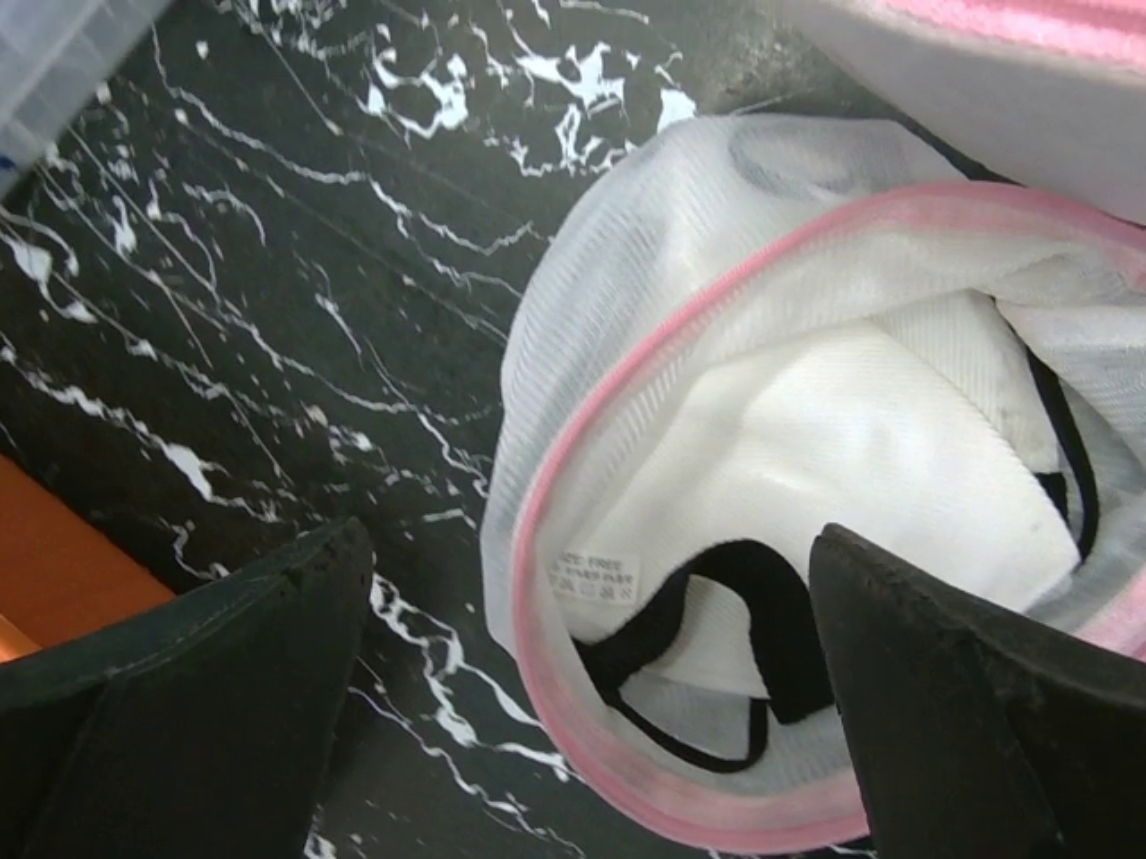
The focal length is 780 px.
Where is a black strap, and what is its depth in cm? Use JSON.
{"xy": [738, 564], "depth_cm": 21.2}
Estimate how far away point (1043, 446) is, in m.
0.19
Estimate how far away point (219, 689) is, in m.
0.09
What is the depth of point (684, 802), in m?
0.17
